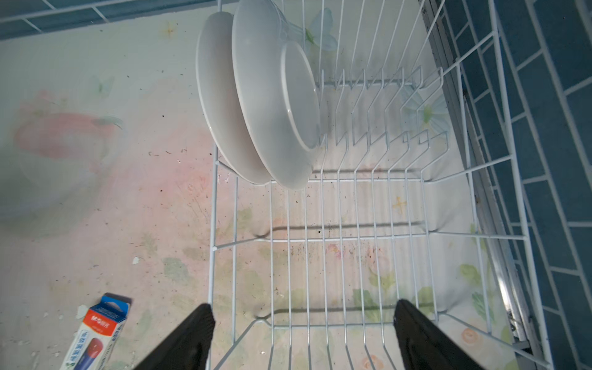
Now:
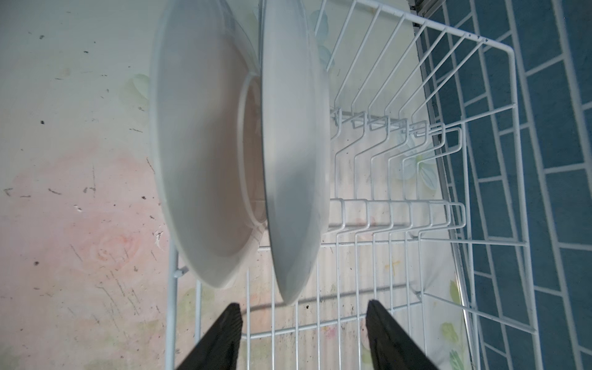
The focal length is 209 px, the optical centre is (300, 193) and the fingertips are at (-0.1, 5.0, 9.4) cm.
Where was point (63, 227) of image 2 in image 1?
[172, 171]
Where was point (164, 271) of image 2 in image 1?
[222, 198]
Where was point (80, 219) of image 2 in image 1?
[180, 167]
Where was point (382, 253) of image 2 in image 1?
[389, 194]
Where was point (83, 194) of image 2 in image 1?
[181, 153]
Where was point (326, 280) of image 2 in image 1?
[335, 213]
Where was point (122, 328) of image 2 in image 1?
[200, 230]
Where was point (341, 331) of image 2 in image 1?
[349, 254]
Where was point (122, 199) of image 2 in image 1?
[199, 155]
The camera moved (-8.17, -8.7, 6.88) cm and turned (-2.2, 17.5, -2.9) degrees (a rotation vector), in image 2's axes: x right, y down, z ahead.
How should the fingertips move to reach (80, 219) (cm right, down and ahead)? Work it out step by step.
In image 1: (180, 167)
Lens distortion: small
With the camera's turn undone = (180, 167) rotated by (2.2, -17.5, 2.9) degrees = (74, 141)
Disparity in y = 141 − 219 = -78 px
Pixels from centre = 141 − 193 = -52 px
Depth = (focal length × move down − pixels from centre × move ahead) / disparity = (209 × (-8.7) − (-52) × 6.88) / (-78) = (-1818.3 − (-357.76)) / (-78) = -1460.54 / (-78) = 18.7 cm
Right of the camera ≈ -19.8 cm
Down from the camera ≈ 2.1 cm
Offset = (right, down, depth) − fingertips = (-19.8, 2.1, 18.7) − (-0.1, 5.0, 9.4) = (-19.7, -2.9, 9.3) cm
Between the fingers? no
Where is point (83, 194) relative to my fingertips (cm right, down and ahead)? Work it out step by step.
In image 1: (181, 153)
Lens distortion: small
With the camera's turn undone = (181, 153) rotated by (2.2, -17.5, 2.9) degrees = (76, 123)
Disparity in y = 123 − 194 = -71 px
Pixels from centre = 123 − 193 = -70 px
Depth = (focal length × move down − pixels from centre × move ahead) / disparity = (209 × (-8.7) − (-70) × 6.88) / (-71) = (-1818.3 − (-481.6)) / (-71) = -1336.7 / (-71) = 18.8 cm
Right of the camera ≈ -19.7 cm
Down from the camera ≈ 0.0 cm
Offset = (right, down, depth) − fingertips = (-19.7, 0.0, 18.8) − (-0.1, 5.0, 9.4) = (-19.6, -5.0, 9.4) cm
Between the fingers? no
